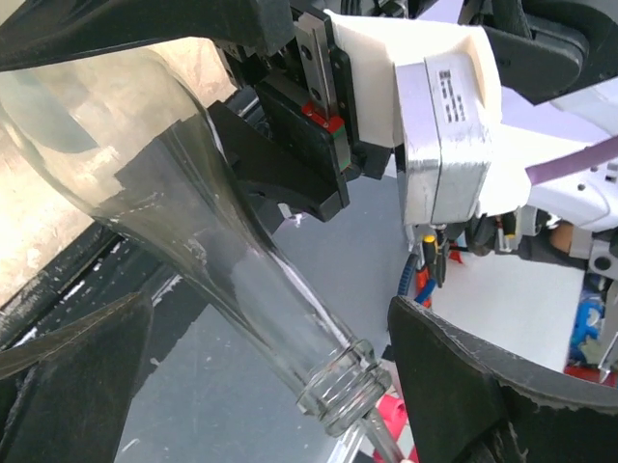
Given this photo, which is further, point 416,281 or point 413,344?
point 416,281

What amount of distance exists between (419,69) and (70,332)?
0.12 metres

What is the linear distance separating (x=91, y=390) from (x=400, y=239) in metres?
0.68

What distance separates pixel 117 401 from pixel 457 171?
116mm

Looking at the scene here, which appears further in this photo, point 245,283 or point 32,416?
point 245,283

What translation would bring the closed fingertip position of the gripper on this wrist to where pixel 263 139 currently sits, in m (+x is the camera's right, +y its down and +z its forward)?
(-0.011, -0.074, 0.074)

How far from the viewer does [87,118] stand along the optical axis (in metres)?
0.16

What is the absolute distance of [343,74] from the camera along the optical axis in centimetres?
14.8

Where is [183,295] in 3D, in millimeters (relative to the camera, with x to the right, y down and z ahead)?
(-118, 61, 387)

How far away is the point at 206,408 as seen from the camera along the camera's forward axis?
0.43 metres

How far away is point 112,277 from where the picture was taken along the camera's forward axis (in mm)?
332

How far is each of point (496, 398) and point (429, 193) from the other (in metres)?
0.07

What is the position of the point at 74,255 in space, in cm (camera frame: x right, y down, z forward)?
(-17.9, 1.8, 30.8)

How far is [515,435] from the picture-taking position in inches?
2.68

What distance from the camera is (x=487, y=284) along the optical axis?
2.56 meters

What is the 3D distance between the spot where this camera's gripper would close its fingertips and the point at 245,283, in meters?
0.02

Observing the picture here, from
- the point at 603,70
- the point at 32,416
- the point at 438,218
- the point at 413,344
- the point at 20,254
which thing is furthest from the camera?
the point at 20,254

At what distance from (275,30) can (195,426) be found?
0.41 meters

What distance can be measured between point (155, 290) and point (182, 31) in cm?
27.8

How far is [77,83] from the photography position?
15.6 cm

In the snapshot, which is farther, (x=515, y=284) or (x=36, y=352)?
(x=515, y=284)

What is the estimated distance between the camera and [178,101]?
0.17 m

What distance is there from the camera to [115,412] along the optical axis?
115mm

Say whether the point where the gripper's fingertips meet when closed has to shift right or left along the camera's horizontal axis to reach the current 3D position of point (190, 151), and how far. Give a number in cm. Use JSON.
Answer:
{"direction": "left", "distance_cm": 3.4}

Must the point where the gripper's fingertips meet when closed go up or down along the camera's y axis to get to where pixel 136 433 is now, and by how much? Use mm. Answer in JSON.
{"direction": "down", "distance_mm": 156}

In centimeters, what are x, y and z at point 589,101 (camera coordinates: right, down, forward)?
(14.7, -6.8, 22.3)

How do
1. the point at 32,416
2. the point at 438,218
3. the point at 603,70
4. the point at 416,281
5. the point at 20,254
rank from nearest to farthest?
the point at 32,416 → the point at 438,218 → the point at 603,70 → the point at 20,254 → the point at 416,281
